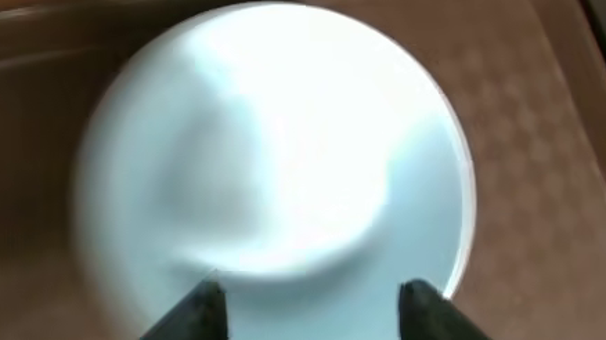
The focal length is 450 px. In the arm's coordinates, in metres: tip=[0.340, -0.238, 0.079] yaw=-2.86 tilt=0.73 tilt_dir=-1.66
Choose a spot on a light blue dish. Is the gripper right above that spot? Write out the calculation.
Light blue dish: at (313, 297)
Going straight down, the gripper lands at: (240, 275)
Gap right in the image ≈ 0.028 m
Gap up in the image ≈ -0.008 m
Image right, in the arm's axes = (cos(yaw), sin(yaw)) = (cos(-2.86), sin(-2.86)) = (-0.961, -0.278)
Image up, in the arm's axes = (-sin(yaw), cos(yaw)) = (0.278, -0.961)
Move = gap right × image right + gap up × image up = 0.028 × (-0.961, -0.278) + (-0.008) × (0.278, -0.961) = (-0.029, 0.000) m
Target = tip + move = (0.340, -0.238) + (-0.029, 0.000) = (0.311, -0.238) m
Distance to move = √((-0.029)² + 0.000²) = 0.029 m
Lined up (within 0.02 m)? 0.029 ≥ 0.02, so no
